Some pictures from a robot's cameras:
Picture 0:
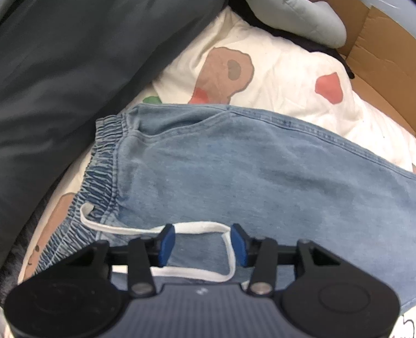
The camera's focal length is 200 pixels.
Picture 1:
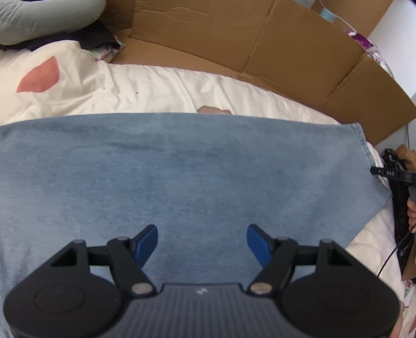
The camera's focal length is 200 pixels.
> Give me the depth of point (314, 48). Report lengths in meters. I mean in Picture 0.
0.263
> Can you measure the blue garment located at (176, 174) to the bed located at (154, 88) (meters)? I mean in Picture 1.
0.153
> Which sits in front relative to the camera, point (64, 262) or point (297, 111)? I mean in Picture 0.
point (64, 262)
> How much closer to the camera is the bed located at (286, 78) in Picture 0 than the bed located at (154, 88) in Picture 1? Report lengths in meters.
0.048
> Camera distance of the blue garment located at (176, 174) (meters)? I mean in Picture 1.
0.232
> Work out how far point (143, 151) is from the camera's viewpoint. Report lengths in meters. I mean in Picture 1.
0.231
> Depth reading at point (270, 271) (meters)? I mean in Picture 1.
0.068
